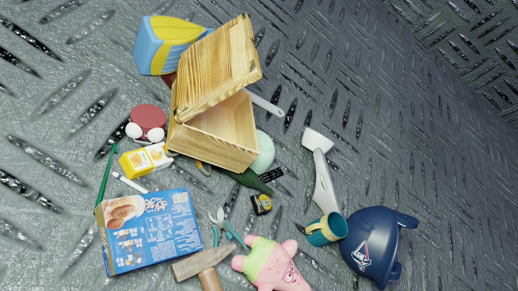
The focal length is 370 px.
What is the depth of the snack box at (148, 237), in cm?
83.4
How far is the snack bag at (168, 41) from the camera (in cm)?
109.4
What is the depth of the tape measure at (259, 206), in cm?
108.9
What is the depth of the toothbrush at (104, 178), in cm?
87.3
